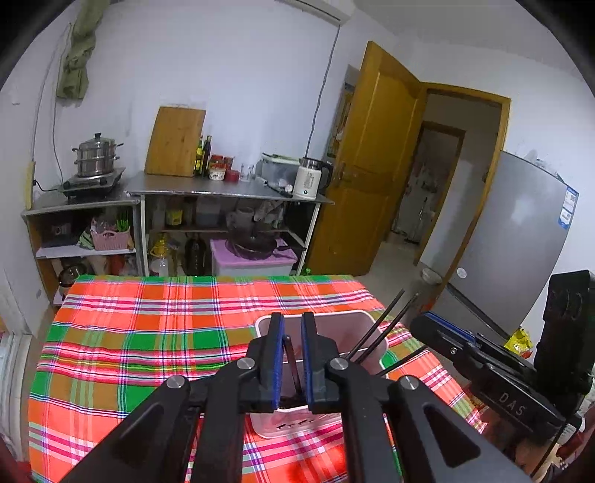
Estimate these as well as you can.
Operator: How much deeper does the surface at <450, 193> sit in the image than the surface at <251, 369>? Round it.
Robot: 224 cm
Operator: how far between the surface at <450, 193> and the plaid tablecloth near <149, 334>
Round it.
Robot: 313 cm
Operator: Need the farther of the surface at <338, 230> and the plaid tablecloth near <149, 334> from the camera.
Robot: the surface at <338, 230>
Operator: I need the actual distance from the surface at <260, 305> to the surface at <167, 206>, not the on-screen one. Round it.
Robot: 114 cm
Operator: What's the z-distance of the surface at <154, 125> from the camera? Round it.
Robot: 102 cm
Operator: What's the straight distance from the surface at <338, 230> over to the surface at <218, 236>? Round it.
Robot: 88 cm
